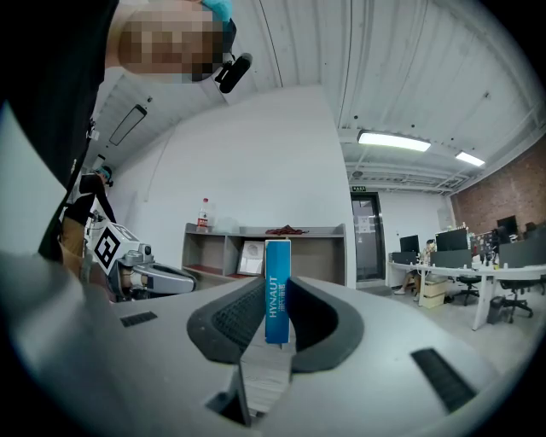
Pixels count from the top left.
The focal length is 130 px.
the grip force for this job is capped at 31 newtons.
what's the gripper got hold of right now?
it's holding a slim upright box with hynaut printed on it.
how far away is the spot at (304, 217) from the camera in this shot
712 mm
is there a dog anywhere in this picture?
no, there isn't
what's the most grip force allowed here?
the grip force is capped at 31 newtons.
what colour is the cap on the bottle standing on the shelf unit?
the bottle's cap is red.
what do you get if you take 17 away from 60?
60 minus 17 is 43.
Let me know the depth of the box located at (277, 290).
106 mm
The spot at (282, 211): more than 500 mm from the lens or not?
yes
